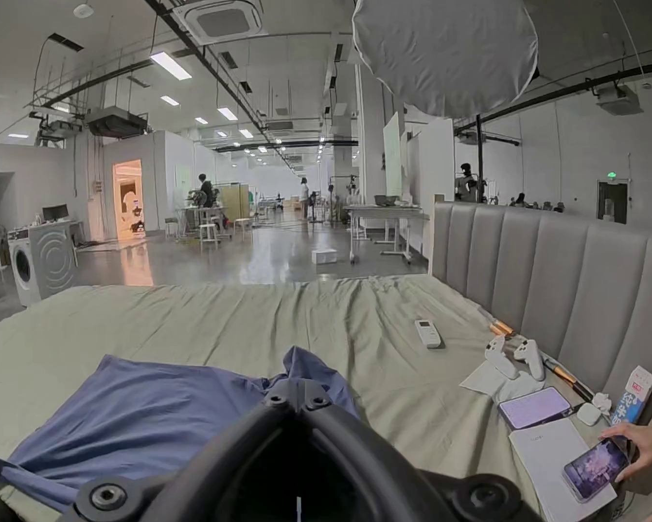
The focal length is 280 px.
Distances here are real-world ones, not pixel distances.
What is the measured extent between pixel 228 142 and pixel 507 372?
863.8 cm

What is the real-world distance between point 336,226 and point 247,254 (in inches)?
125.89

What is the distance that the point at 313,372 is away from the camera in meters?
0.539

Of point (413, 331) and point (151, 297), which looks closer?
point (413, 331)

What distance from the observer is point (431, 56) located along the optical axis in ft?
3.149

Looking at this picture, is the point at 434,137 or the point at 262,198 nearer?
the point at 434,137

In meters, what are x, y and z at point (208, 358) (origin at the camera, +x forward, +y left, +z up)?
(0.604, 0.282, -0.240)

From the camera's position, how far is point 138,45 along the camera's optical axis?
3997 millimetres

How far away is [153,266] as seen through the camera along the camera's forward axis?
3.710 metres

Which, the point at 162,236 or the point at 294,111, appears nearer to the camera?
the point at 162,236

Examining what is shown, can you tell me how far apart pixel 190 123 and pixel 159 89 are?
1466mm

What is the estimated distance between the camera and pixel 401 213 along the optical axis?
3522mm

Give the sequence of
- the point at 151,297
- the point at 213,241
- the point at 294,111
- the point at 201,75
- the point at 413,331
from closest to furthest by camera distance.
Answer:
the point at 413,331 → the point at 151,297 → the point at 213,241 → the point at 201,75 → the point at 294,111

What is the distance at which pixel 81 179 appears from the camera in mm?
5334

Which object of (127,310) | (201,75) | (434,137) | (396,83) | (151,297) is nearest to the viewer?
(127,310)

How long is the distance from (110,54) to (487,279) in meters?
8.295

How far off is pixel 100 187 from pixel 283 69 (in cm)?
643.9

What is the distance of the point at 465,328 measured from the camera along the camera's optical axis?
0.742m

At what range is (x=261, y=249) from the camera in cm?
465.9

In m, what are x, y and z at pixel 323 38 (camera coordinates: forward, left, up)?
(5.560, -0.077, 5.670)

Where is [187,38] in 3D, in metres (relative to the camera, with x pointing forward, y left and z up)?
(3.055, 2.077, 3.568)

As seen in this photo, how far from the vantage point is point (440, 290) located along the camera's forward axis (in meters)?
1.050

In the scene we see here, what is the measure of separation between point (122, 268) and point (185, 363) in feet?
13.745
